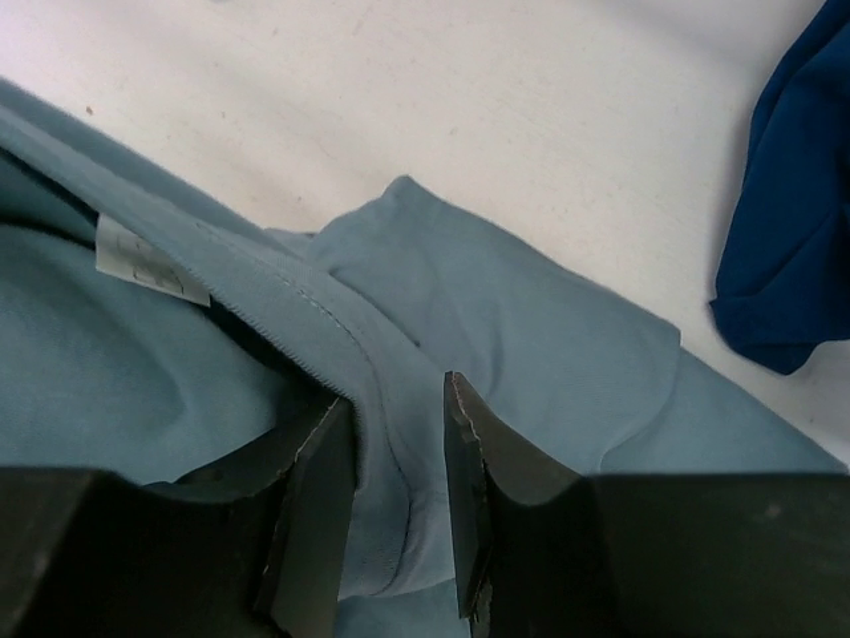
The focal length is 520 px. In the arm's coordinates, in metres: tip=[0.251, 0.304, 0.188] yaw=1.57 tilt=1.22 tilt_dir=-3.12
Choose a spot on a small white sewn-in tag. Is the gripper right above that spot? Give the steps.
Small white sewn-in tag: at (125, 258)
Going straight down, the gripper lands at: (434, 447)
Offset right in the image ≈ -0.061 m
Offset up in the image ≈ 0.021 m
Image right, in the arm's axes = (cos(yaw), sin(yaw)) = (cos(1.57), sin(1.57)) = (0.001, 1.000)
Image up, in the arm's axes = (-sin(yaw), cos(yaw)) = (-1.000, 0.001)
Move = offset right * image right + offset up * image up = -0.061 * (0.001, 1.000) + 0.021 * (-1.000, 0.001) = (-0.021, -0.061) m
Goal = tip + move = (0.251, 0.304) + (-0.021, -0.061) = (0.230, 0.243) m
Length of the move = sqrt((-0.021)^2 + (-0.061)^2) = 0.065 m
Lined up (within 0.02 m)? 0.065 >= 0.02, so no
